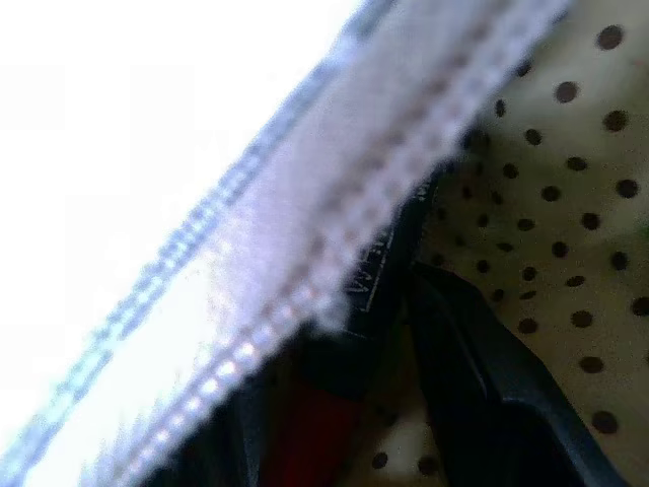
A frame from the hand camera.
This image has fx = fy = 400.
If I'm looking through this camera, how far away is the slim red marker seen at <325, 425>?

8.3 centimetres.

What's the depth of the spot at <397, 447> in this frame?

9.1 centimetres.

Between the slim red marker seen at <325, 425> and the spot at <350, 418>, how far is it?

0.6 centimetres.

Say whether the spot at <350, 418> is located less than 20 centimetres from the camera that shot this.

Yes.

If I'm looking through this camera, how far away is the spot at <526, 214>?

8.8 centimetres.

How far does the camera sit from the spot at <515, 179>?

8.8 centimetres.

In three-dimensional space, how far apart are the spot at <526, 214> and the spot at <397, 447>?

6.0 centimetres.

